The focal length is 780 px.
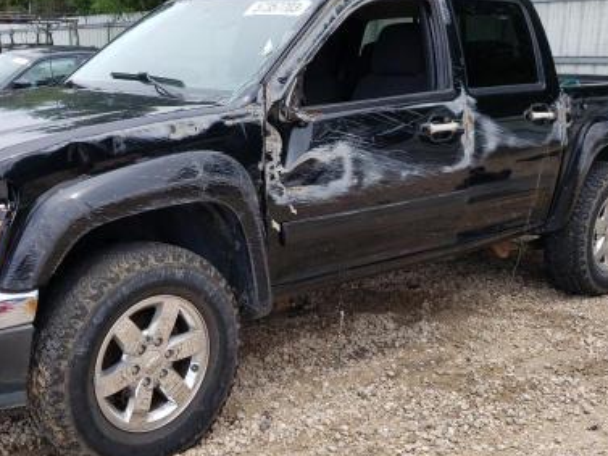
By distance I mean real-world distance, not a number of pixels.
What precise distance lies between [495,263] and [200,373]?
324cm

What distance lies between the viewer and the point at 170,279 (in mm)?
2787

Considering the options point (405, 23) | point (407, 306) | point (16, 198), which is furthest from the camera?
point (407, 306)

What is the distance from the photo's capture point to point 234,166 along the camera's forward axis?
2969 mm

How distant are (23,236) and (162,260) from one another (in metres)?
0.53

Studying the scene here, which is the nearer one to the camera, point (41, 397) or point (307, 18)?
point (41, 397)

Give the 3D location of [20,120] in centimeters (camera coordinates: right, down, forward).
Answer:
(-108, -41, 287)

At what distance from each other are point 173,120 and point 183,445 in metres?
1.24

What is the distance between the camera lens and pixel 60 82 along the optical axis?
395 cm

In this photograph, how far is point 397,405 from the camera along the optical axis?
3.54 metres

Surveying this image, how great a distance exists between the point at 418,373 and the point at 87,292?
187 centimetres

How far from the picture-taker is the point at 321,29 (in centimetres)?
336

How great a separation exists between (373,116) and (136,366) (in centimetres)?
153

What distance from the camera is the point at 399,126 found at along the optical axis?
3.61 meters

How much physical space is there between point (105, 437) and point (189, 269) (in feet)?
2.18

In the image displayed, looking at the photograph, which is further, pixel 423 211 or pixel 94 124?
pixel 423 211

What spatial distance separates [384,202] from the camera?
11.7ft

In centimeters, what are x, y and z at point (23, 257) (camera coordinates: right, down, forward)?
(-90, 9, 244)

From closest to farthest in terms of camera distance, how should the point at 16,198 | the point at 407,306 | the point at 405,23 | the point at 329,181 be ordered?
the point at 16,198 < the point at 329,181 < the point at 405,23 < the point at 407,306

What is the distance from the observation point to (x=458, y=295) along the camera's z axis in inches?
198

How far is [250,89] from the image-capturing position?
3151mm

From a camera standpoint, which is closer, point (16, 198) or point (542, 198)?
point (16, 198)

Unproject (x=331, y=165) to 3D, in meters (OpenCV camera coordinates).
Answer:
(0.11, -0.27, 3.34)
